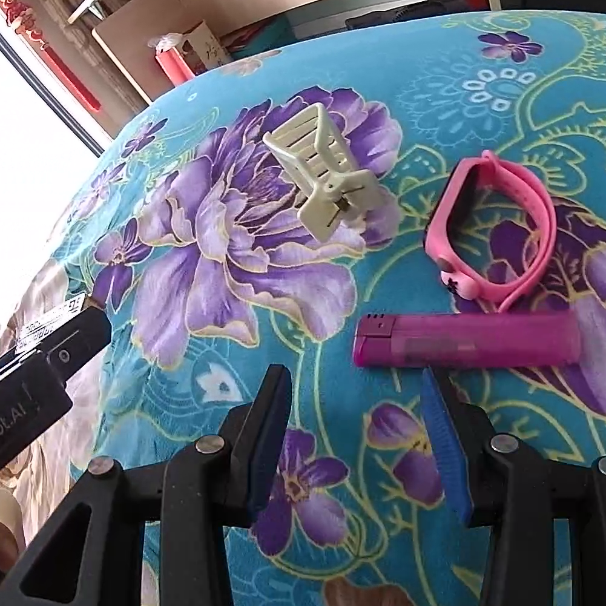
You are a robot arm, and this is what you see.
Q: Tell me the width of the purple lighter in the real world. I need it in cm. Just the number.
A: 1.8
Q: Say which is more distant from the camera: the pink wristband or the purple lighter.
A: pink wristband
